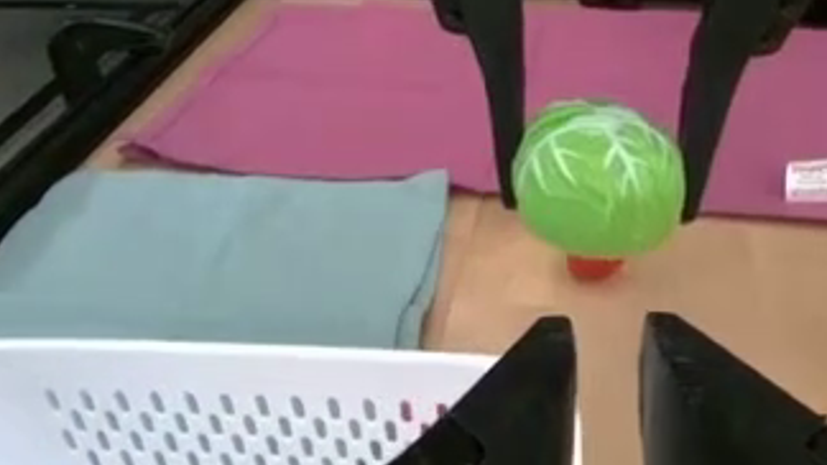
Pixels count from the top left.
For the fingertips to be even with the green ball seen at (596, 159), the arm must advance twelve centimetres.
